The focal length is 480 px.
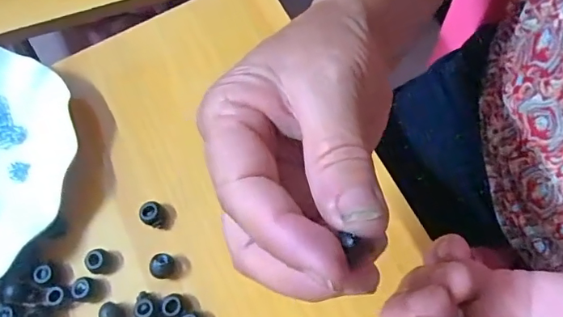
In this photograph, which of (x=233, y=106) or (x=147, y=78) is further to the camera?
(x=147, y=78)

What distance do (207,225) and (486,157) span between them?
225 mm

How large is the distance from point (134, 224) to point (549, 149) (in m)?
0.27

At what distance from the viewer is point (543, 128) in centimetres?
29.4

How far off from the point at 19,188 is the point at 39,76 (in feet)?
0.27

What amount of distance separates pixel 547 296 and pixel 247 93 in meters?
0.14

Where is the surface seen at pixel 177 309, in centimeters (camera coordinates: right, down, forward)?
(-6.3, 9.2, 29.3)

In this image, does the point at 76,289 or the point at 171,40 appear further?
the point at 171,40

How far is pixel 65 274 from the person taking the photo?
0.32m

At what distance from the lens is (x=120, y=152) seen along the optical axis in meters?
0.34

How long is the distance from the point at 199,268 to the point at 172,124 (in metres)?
0.11

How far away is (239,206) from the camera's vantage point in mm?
147

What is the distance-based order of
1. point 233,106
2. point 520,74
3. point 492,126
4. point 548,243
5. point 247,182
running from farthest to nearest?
point 492,126, point 548,243, point 520,74, point 233,106, point 247,182

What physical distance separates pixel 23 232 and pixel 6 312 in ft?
0.16

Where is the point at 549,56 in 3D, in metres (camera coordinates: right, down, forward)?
(0.146, -0.056, 0.262)

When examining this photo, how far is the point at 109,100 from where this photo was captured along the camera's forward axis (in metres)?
0.36

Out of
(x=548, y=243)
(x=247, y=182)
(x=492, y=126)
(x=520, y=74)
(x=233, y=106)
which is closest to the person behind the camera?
(x=247, y=182)

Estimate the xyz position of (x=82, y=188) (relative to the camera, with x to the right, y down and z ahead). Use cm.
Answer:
(-13.5, 2.1, 32.5)

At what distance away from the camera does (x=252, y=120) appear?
170 mm

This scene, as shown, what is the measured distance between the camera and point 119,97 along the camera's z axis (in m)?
0.36

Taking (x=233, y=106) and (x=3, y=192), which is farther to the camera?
(x=3, y=192)

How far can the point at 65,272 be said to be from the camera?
0.32 m

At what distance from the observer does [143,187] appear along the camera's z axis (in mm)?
334
